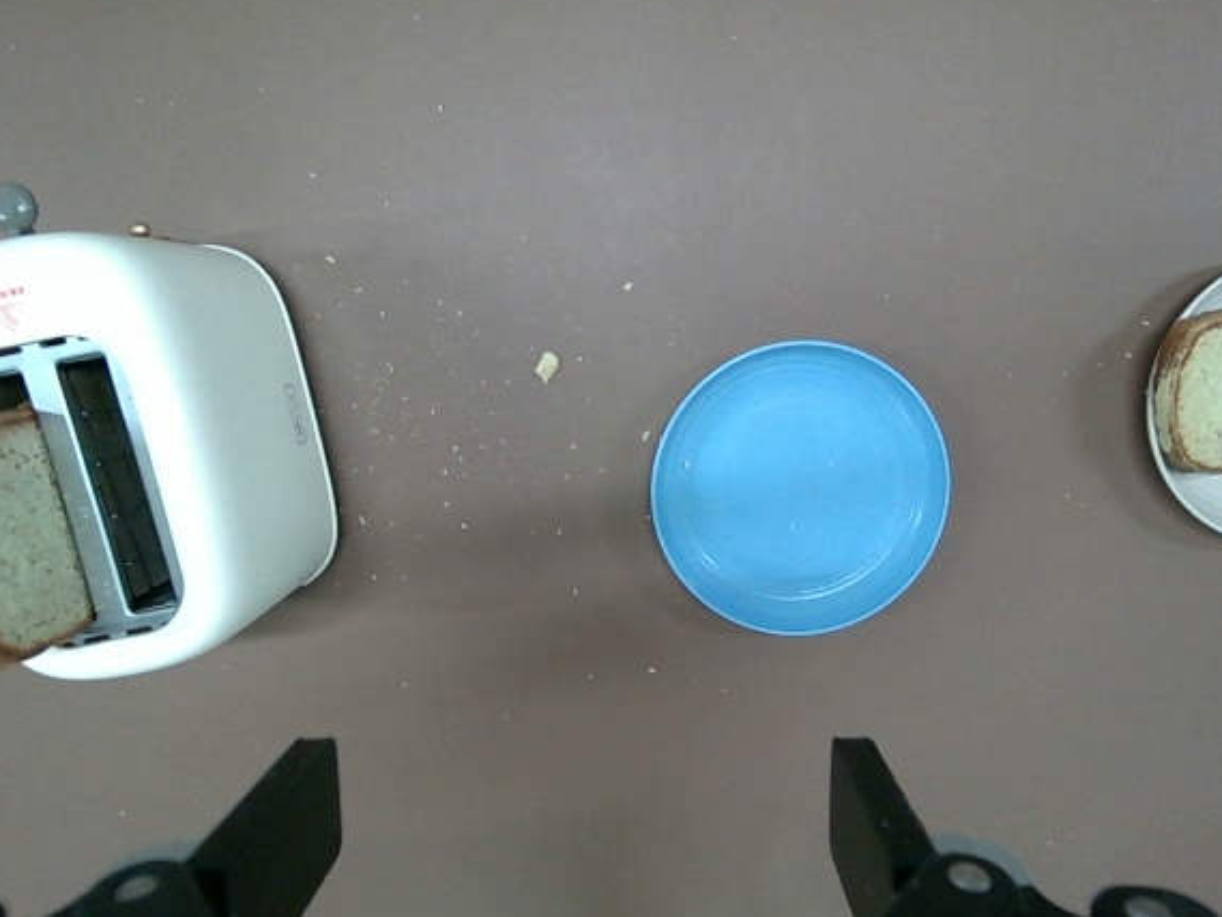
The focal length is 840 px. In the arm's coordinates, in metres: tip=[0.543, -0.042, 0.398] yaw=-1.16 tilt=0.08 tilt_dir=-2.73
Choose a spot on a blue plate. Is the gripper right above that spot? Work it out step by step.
Blue plate: at (802, 458)
Where the gripper would land: (625, 430)
Offset right in the picture ≈ 0.119 m
Offset up in the picture ≈ -0.020 m
Picture right, in the arm's axes = (cos(yaw), sin(yaw)) = (cos(-1.16), sin(-1.16)) = (0.399, -0.917)
Picture up, in the arm's axes = (-sin(yaw), cos(yaw)) = (0.917, 0.399)
Move = offset right × picture right + offset up × picture up = 0.119 × (0.399, -0.917) + (-0.020) × (0.917, 0.399) = (0.029, -0.117) m
Target = tip + move = (0.543, -0.042) + (0.029, -0.117) = (0.572, -0.159) m
Length of the move = √(0.029² + (-0.117)²) = 0.121 m
Lined up (within 0.02 m)? 0.121 ≥ 0.02, so no
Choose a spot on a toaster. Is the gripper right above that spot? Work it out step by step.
Toaster: at (149, 346)
Where the gripper would land: (625, 430)
Offset right in the picture ≈ -0.222 m
Offset up in the picture ≈ 0.072 m
Picture right, in the arm's axes = (cos(yaw), sin(yaw)) = (cos(-1.16), sin(-1.16)) = (0.399, -0.917)
Picture up, in the arm's axes = (-sin(yaw), cos(yaw)) = (0.917, 0.399)
Move = offset right × picture right + offset up × picture up = -0.222 × (0.399, -0.917) + 0.072 × (0.917, 0.399) = (-0.023, 0.232) m
Target = tip + move = (0.543, -0.042) + (-0.023, 0.232) = (0.520, 0.190) m
Length of the move = √((-0.023)² + 0.232²) = 0.233 m
Lined up (within 0.02 m)? 0.233 ≥ 0.02, so no
